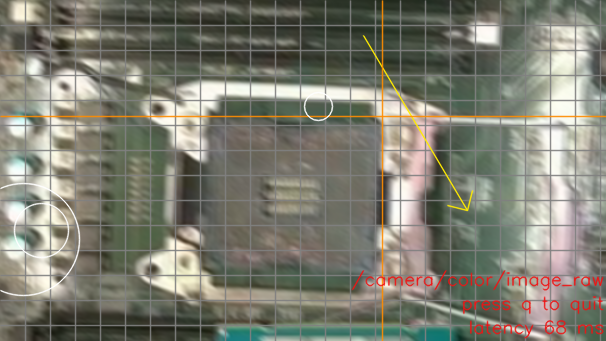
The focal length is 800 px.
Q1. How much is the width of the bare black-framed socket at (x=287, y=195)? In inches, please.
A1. 2.3 inches

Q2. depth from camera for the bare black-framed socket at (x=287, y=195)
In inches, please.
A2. 10.8 inches

